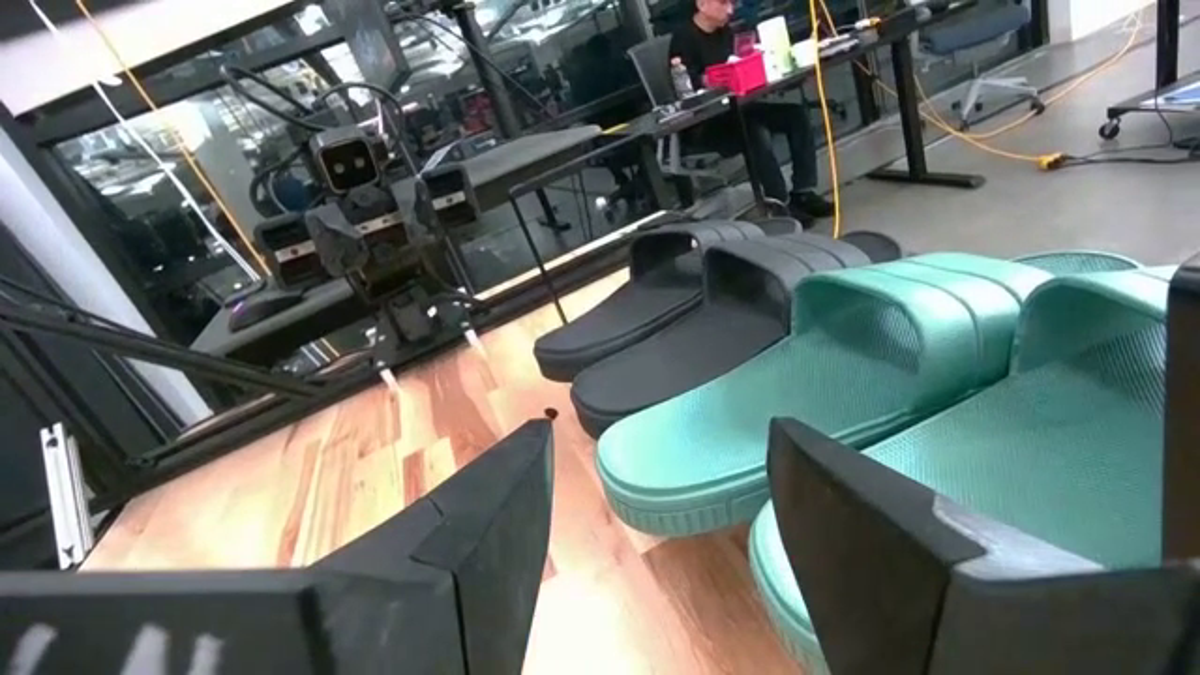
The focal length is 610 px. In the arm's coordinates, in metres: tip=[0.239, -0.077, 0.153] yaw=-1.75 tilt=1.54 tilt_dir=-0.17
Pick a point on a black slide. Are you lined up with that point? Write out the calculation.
Black slide: pixel (760, 321)
Going straight down, the gripper lands: below the image
Error right in the image ≈ 0.051 m
Error up in the image ≈ 0.247 m
Image right, in the arm's axes = (cos(yaw), sin(yaw)) = (cos(-1.75), sin(-1.75)) = (-0.178, -0.984)
Image up, in the arm's axes = (-sin(yaw), cos(yaw)) = (0.984, -0.178)
Move = error right * image right + error up * image up = 0.051 * (-0.178, -0.984) + 0.247 * (0.984, -0.178) = (0.234, -0.094) m
Target = tip + move = (0.239, -0.077) + (0.234, -0.094) = (0.473, -0.171) m
Length of the move = sqrt(0.234^2 + (-0.094)^2) = 0.252 m
Lined up (within 0.02 m)? 0.252 >= 0.02, so no
